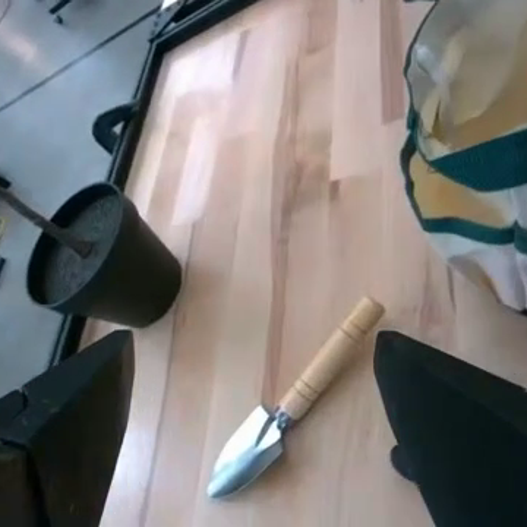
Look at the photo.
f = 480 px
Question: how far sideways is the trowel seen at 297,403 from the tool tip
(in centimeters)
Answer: right by 4.6 cm

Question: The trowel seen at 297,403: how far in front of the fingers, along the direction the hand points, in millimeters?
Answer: approx. 173 mm

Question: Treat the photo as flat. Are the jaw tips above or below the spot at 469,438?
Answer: above

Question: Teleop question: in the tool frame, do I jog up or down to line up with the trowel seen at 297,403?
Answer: down

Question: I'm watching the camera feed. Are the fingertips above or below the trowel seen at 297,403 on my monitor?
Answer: above

